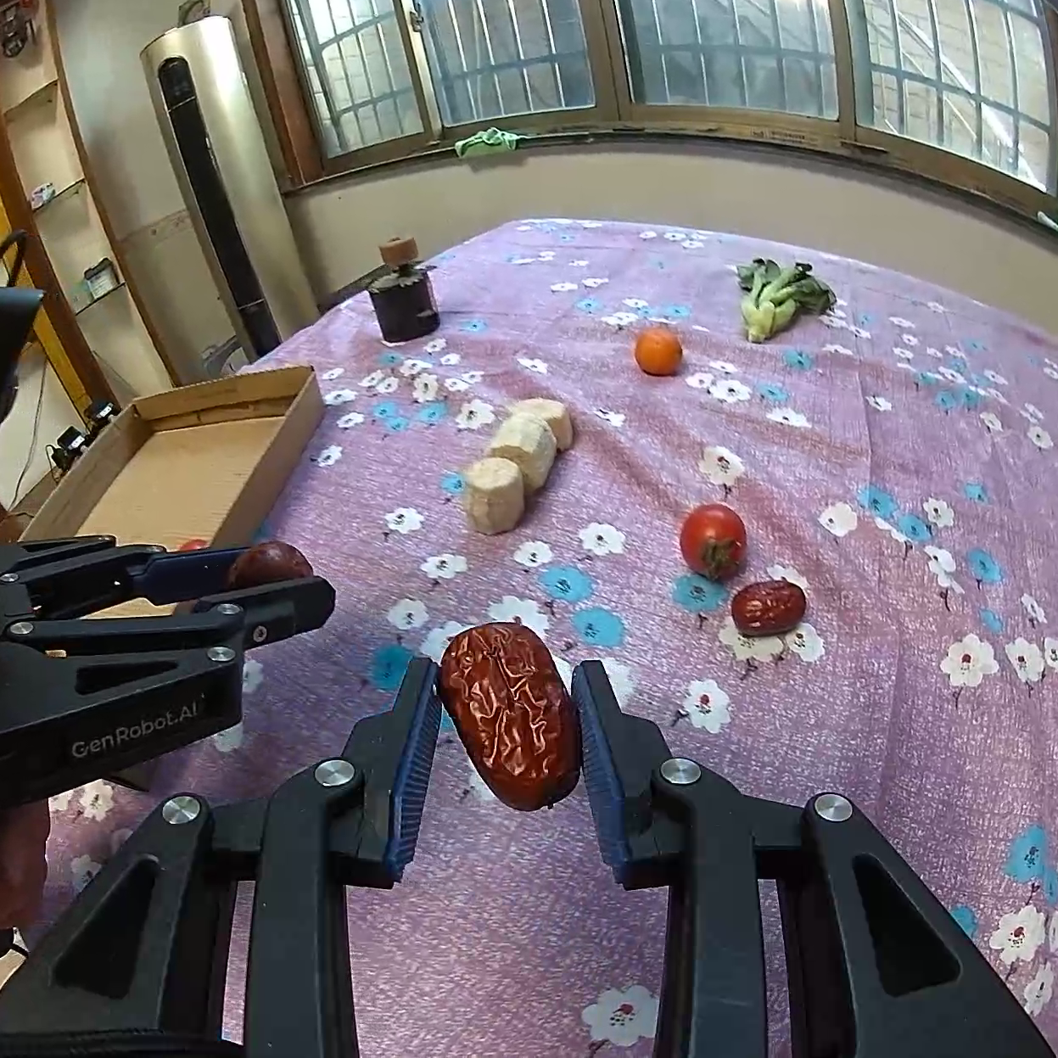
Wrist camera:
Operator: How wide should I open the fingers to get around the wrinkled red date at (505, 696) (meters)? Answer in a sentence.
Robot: Edge to edge, the wrinkled red date at (505, 696) spans 0.025 m.
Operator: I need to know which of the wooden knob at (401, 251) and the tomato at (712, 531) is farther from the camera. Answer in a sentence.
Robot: Between the wooden knob at (401, 251) and the tomato at (712, 531), the greater distance from the camera belongs to the wooden knob.
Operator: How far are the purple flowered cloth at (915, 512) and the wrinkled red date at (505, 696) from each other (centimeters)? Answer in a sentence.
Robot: The vector from the purple flowered cloth at (915, 512) to the wrinkled red date at (505, 696) has a length of 24.5 cm.
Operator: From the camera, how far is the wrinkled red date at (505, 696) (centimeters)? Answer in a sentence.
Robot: The distance from the camera to the wrinkled red date at (505, 696) is 10.7 cm.
